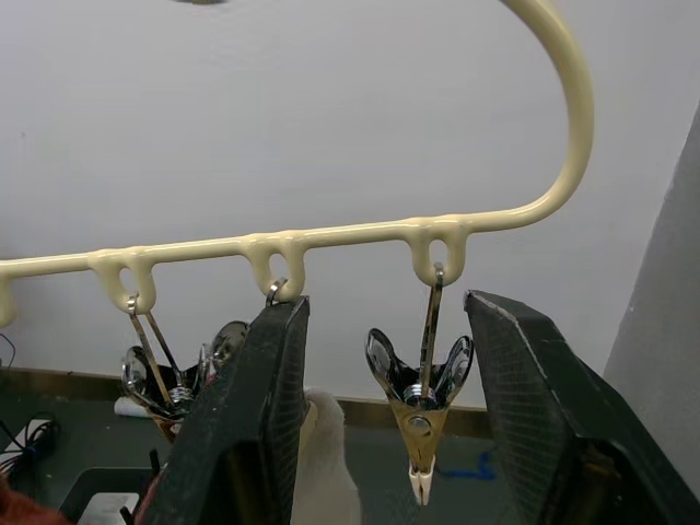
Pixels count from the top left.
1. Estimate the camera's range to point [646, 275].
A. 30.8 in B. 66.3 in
A. 30.8 in
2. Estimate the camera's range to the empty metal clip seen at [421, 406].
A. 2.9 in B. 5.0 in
B. 5.0 in
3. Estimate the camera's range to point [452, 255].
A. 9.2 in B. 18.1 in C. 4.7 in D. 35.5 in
C. 4.7 in
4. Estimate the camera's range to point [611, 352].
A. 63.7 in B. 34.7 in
B. 34.7 in
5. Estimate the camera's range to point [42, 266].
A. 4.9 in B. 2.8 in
A. 4.9 in
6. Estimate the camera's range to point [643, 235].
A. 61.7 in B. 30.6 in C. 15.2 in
B. 30.6 in
